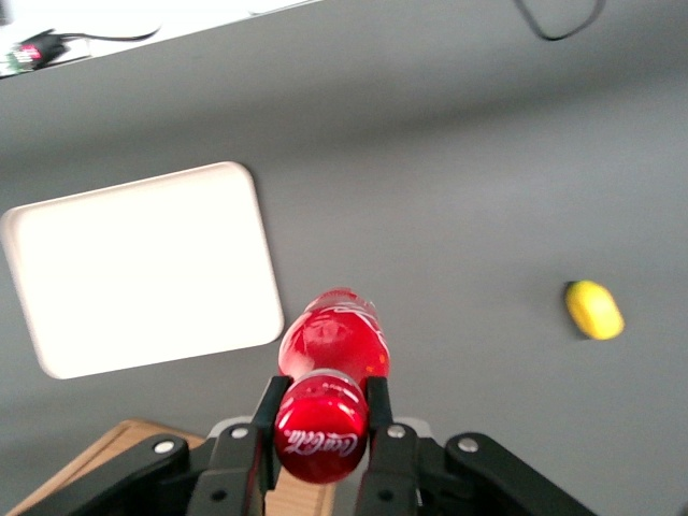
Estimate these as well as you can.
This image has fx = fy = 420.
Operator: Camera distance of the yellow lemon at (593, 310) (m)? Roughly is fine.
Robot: The z-distance from the camera to the yellow lemon at (593, 310) is 0.53 m.
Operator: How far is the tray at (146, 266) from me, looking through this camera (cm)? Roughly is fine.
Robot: The tray at (146, 266) appears at a camera distance of 59 cm.
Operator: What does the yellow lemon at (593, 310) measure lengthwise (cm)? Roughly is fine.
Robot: The estimate for the length of the yellow lemon at (593, 310) is 8 cm.
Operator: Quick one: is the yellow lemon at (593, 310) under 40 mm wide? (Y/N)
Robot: N.
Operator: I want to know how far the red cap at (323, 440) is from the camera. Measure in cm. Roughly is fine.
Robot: The red cap at (323, 440) is at a depth of 11 cm.
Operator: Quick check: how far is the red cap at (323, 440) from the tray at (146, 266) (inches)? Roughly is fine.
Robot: The distance from the red cap at (323, 440) to the tray at (146, 266) is 22 in.
